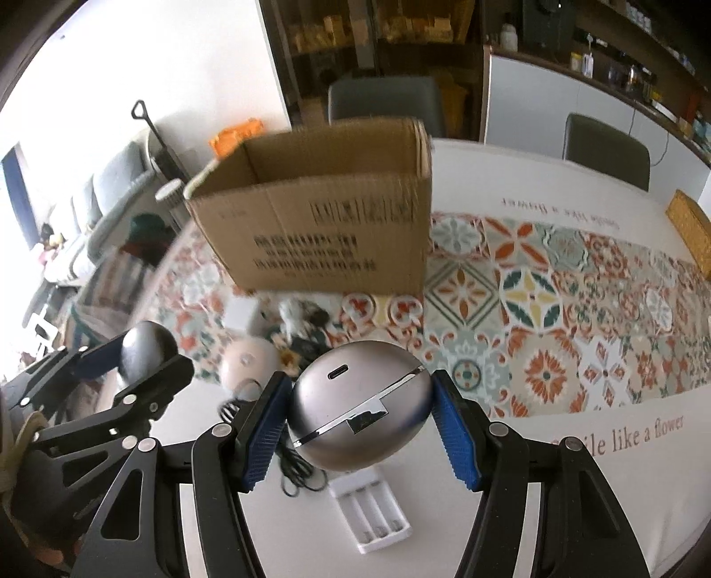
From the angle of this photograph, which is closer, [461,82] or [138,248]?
[138,248]

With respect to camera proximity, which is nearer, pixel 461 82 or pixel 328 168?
pixel 328 168

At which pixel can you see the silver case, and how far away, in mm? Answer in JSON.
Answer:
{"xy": [360, 405], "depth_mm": 93}

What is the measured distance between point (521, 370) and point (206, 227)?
0.350 m

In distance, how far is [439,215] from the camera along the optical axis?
1.238 ft

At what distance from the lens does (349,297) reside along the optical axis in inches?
12.24

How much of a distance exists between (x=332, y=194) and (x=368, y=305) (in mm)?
140

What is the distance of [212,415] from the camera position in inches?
9.84

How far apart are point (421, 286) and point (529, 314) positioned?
13.3 cm

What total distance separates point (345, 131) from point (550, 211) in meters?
0.357

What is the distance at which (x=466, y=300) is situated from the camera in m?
0.291

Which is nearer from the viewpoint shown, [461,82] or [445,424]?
[445,424]

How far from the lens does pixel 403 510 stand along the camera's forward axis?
18.3 cm

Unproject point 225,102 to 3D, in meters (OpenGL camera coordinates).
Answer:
(-0.821, 1.238, -1.174)

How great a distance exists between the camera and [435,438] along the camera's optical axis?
0.710ft

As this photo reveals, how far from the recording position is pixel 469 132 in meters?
1.001

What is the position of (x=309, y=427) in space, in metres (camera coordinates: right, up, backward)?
(-0.019, -0.045, -0.093)

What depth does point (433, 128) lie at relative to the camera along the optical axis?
2.432 ft
